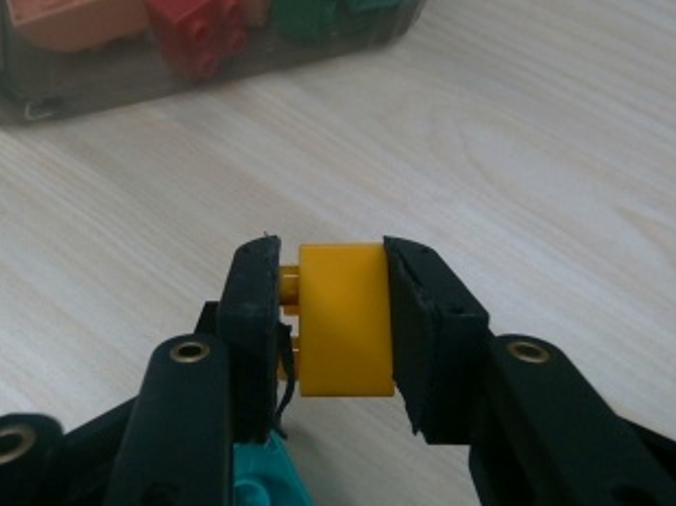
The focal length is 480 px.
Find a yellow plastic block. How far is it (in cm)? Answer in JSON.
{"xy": [345, 334], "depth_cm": 9.2}
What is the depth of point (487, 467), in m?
0.068
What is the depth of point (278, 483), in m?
0.124
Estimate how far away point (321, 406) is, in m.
0.156
